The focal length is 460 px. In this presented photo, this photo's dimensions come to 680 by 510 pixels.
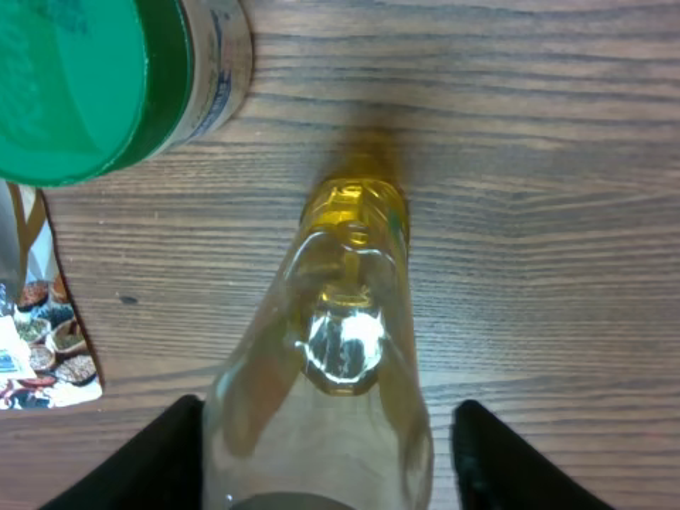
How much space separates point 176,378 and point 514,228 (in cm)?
18.6

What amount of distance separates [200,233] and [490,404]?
164 millimetres

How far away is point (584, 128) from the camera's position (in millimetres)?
173

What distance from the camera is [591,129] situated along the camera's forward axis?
0.173m

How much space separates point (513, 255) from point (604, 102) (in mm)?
68

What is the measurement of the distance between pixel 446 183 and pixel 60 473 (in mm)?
293

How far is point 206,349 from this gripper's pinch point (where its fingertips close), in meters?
0.156

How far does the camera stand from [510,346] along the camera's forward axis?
0.703ft

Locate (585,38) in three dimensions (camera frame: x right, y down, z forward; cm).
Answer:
(8.7, -7.7, 16.1)

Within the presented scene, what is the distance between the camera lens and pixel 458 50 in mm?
167

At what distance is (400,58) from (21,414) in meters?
0.287

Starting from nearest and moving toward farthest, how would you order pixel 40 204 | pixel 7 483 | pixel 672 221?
pixel 672 221
pixel 40 204
pixel 7 483

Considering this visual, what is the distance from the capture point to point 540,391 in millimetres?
222

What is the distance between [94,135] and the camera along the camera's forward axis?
108 millimetres

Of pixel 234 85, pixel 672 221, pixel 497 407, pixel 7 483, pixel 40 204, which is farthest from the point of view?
pixel 7 483

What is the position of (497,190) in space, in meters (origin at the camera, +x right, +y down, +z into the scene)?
(0.064, -0.026, 0.186)

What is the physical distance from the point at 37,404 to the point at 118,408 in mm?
39

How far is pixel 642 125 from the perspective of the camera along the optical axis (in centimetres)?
17.0

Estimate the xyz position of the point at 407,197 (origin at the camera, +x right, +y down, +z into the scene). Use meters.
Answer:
(0.028, -0.024, 0.191)

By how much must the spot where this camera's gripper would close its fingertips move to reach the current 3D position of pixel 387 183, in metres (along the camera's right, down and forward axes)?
(0.020, -0.064, 0.095)

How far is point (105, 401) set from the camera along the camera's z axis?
0.258m

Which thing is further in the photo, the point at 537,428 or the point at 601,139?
the point at 537,428

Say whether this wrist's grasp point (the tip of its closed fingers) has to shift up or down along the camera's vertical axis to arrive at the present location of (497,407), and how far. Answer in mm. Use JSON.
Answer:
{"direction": "down", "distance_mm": 42}

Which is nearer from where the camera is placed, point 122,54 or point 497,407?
point 122,54

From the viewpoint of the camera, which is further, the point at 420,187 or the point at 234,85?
the point at 420,187

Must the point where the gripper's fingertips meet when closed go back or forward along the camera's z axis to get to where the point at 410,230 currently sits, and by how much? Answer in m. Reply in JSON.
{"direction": "forward", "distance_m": 0.101}

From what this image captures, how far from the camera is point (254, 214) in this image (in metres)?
0.202
